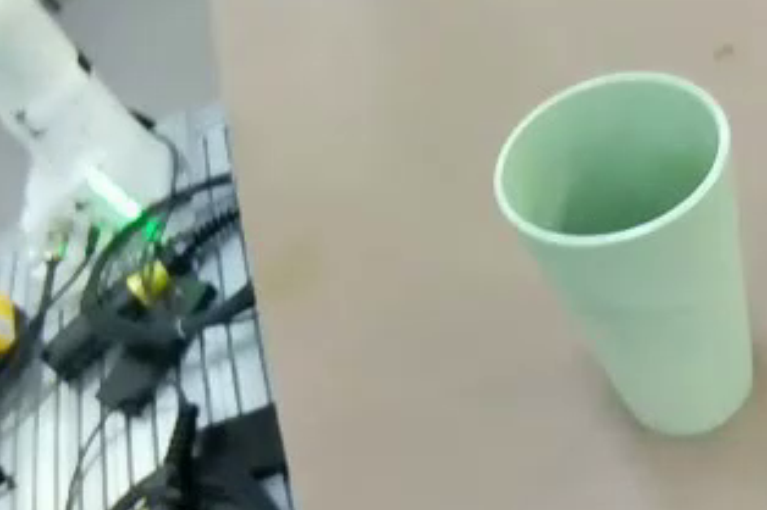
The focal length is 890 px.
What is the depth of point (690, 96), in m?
0.322
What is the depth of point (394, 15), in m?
0.736
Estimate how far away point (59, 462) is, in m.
0.764
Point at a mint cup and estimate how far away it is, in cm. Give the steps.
Pixel: (611, 176)
Edge pixels: (542, 266), (738, 245)
Apparent size = sqrt((738 - 542)^2 + (266 - 245)^2) = 197 px
True size: about 7.4 cm
Distance = focal length * true size / apparent size = 890 * 7.4 / 197 = 33.4 cm
